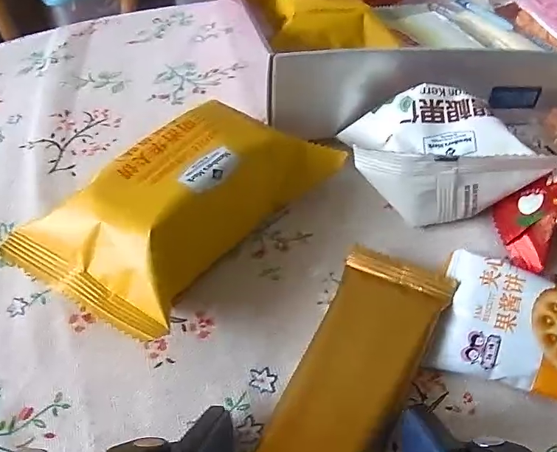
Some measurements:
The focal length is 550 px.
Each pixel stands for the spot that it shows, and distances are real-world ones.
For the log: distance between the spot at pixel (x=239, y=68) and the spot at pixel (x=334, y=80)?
Roughly 3.7 inches in a straight line.
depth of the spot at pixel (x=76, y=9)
I'd say 38.6 inches.
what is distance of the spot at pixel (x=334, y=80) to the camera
The depth is 9.2 inches.
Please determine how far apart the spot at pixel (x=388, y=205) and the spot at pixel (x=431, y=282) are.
~2.1 inches
